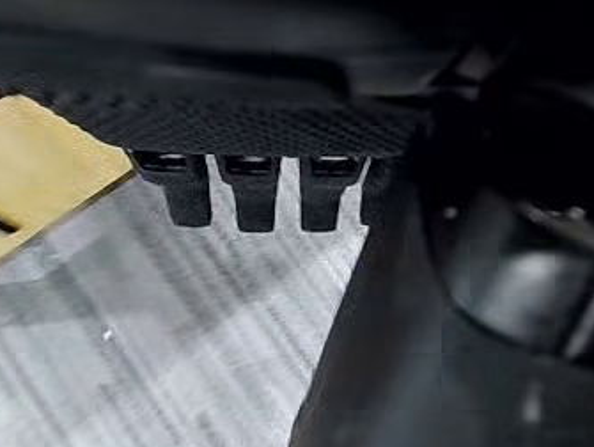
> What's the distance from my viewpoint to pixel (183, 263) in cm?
65.8 cm
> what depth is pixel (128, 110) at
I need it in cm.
7.3 cm
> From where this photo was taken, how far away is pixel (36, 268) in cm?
67.0 cm
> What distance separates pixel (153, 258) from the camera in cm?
66.2 cm
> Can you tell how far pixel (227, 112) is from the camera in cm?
7.2 cm
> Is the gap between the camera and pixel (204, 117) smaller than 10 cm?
yes
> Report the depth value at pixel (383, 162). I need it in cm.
10.7 cm
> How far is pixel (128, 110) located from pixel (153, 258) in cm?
61.2 cm
